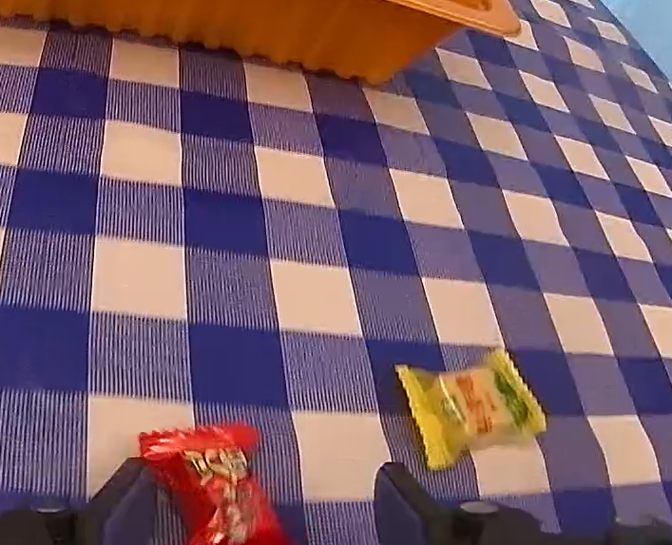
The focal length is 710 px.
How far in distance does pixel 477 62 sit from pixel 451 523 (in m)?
0.325

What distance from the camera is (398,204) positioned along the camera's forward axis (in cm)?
27.3

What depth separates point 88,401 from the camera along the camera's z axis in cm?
17.3

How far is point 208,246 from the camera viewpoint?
223mm

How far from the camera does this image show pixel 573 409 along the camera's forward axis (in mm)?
240

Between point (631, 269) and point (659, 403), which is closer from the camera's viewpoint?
point (659, 403)

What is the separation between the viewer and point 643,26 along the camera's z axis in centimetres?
85.0

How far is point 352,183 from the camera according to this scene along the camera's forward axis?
27.0 cm

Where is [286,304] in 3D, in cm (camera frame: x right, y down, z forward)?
(-1.5, 1.0, 22.0)

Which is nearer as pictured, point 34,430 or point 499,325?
point 34,430

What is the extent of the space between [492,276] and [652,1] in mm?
755

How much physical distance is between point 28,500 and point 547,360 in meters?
0.182

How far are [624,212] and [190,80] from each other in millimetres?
220

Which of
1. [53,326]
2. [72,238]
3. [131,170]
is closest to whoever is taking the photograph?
[53,326]

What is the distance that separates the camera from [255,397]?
0.638 feet

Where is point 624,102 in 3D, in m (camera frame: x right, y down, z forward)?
(0.191, -0.113, 0.431)

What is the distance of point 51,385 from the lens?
0.172 metres

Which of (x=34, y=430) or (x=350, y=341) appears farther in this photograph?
(x=350, y=341)

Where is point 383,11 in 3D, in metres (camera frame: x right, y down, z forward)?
(0.021, -0.106, 0.274)

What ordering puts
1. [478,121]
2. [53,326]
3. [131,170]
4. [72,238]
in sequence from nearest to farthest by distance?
[53,326] < [72,238] < [131,170] < [478,121]

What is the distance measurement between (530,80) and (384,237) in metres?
0.193

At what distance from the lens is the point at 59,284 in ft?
0.630

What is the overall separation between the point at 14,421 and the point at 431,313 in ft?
0.461
